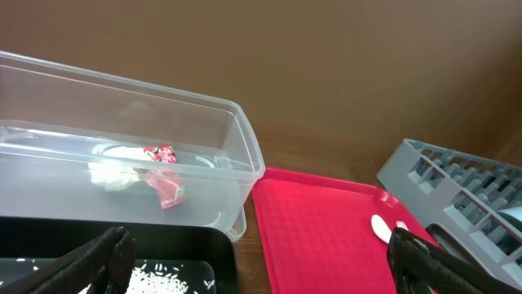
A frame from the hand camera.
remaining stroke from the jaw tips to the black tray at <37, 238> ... 0.09 m
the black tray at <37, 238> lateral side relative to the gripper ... left
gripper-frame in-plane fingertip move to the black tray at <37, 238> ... left by 0.19 m, down by 0.09 m
